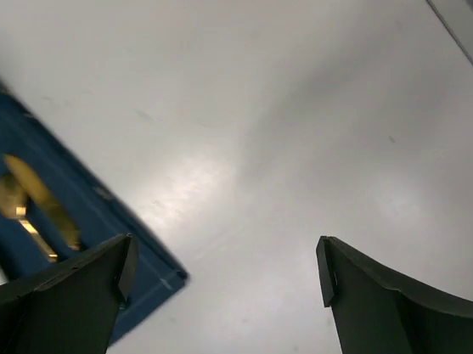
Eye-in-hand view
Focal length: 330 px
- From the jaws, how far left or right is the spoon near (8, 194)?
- 22.7 cm to the left
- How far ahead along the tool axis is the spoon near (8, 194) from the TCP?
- about 13.6 cm
